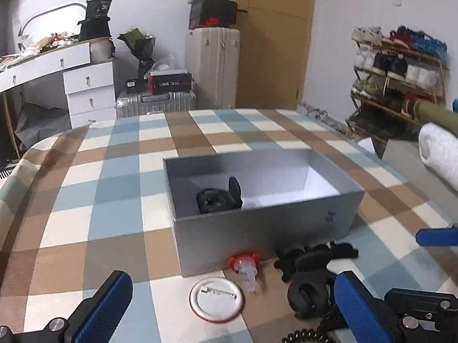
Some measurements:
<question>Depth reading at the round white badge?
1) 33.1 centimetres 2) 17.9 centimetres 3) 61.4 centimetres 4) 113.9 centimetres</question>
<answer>2</answer>
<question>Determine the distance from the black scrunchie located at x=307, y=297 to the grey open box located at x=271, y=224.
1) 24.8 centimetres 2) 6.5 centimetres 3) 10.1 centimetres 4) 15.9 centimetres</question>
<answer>2</answer>
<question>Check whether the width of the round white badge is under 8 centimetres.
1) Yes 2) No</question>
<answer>1</answer>
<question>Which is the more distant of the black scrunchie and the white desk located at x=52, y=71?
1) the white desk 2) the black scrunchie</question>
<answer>1</answer>
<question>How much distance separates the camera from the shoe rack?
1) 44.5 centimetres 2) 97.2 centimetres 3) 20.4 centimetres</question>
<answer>2</answer>
